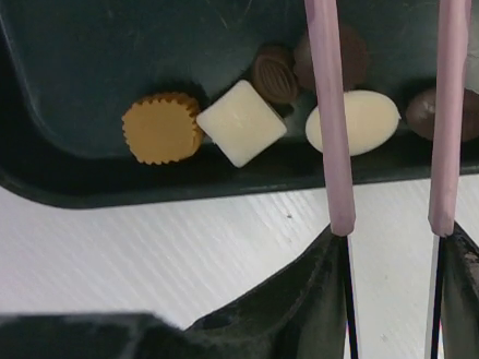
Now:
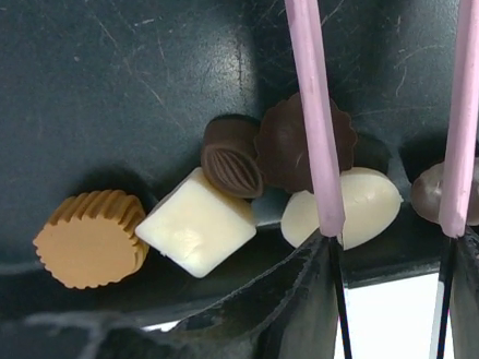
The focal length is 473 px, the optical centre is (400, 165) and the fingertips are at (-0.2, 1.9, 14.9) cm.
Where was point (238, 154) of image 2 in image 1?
[281, 65]
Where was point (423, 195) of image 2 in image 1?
[416, 111]
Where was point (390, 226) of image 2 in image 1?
[389, 139]
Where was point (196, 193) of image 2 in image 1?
[245, 96]
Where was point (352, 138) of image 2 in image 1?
[365, 57]
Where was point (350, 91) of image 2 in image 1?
[366, 32]
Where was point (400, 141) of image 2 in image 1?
[401, 77]
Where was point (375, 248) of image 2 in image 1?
[378, 159]
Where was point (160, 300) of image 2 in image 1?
[207, 181]
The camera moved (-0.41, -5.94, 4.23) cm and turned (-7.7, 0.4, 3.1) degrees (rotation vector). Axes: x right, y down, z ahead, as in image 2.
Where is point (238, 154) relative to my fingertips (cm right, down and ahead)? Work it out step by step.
Same point in image 1: (281, 65)
Lens distortion: small
Corrected for the turn = (281, 65) rotated by (7.7, -0.4, -3.1) degrees = (266, 3)
Disparity in y = 3 - 154 = -151 px
Pixels from centre = 3 - 165 = -162 px
Depth = (focal length * move down - pixels from centre * move ahead) / disparity = (473 * (-5.94) - (-162) * 4.23) / (-151) = (-2809.62 - (-685.26)) / (-151) = -2124.36 / (-151) = 14.1 cm
Right of the camera = (x - centre x) * depth / focal length = (238 - 400) * 14.1 / 473 = -4.8 cm
Down from the camera = (y - centre y) * depth / focal length = (154 - 165) * 14.1 / 473 = -0.3 cm
Offset = (right, down, depth) - fingertips = (-4.8, -0.3, 14.1) - (-0.2, 1.9, 14.9) = (-4.6, -2.2, -0.8) cm
If I closed now, would that point be between the fingertips? no
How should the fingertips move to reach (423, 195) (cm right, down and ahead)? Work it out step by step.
Same point in image 1: (416, 111)
Lens distortion: small
Corrected for the turn = (416, 111) rotated by (7.7, -0.4, -3.1) degrees = (408, 45)
Disparity in y = 45 - 195 = -150 px
Pixels from centre = 45 - 165 = -120 px
Depth = (focal length * move down - pixels from centre * move ahead) / disparity = (473 * (-5.94) - (-120) * 4.23) / (-150) = (-2809.62 - (-507.6)) / (-150) = -2302.02 / (-150) = 15.3 cm
Right of the camera = (x - centre x) * depth / focal length = (423 - 400) * 15.3 / 473 = 0.7 cm
Down from the camera = (y - centre y) * depth / focal length = (195 - 165) * 15.3 / 473 = 1.0 cm
Offset = (right, down, depth) - fingertips = (0.7, 1.0, 15.3) - (-0.2, 1.9, 14.9) = (0.9, -0.9, 0.4) cm
If I closed now, would that point be between the fingertips? maybe
